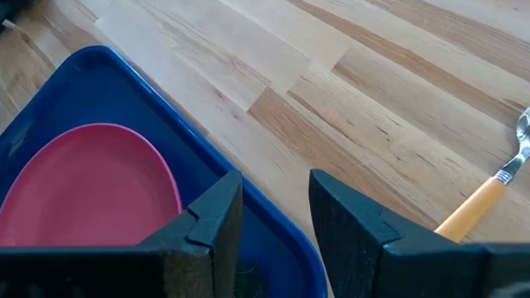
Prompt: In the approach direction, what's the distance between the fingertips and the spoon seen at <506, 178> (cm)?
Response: 12.3 cm.

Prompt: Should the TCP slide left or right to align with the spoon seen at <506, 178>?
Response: Right.

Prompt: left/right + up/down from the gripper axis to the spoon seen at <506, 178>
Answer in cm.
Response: 20.0 cm right, then 7.0 cm down.

